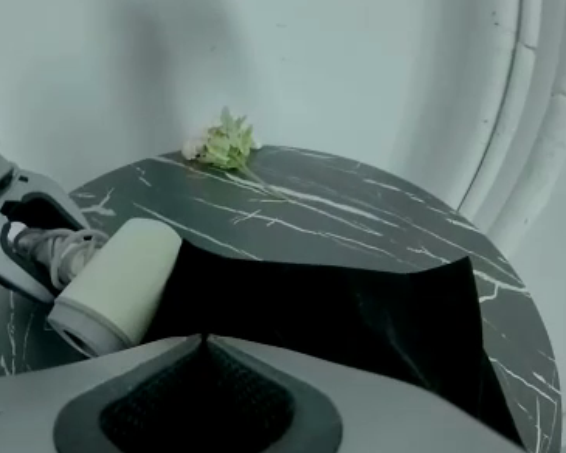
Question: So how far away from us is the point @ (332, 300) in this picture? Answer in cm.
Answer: 22.8

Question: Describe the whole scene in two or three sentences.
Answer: A dark table with white marble-like veins stands in front of a pale wall, with a small sprig of pale flowers and green leaves near its far edge. A black, flexible-looking item is spread across the middle, and a pale cylindrical object lies at the left. Grey parts of the gripper show along the bottom and left edges.

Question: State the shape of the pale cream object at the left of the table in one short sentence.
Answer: It is cylindrical.

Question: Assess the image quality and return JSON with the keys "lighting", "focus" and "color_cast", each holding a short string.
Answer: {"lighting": "dim and soft", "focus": "slightly soft", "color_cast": "cool green"}

